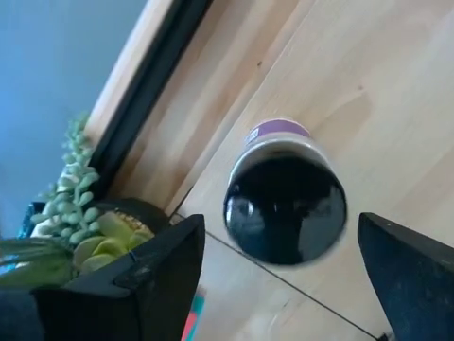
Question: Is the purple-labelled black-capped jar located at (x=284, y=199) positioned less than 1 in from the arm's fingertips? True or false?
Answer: True

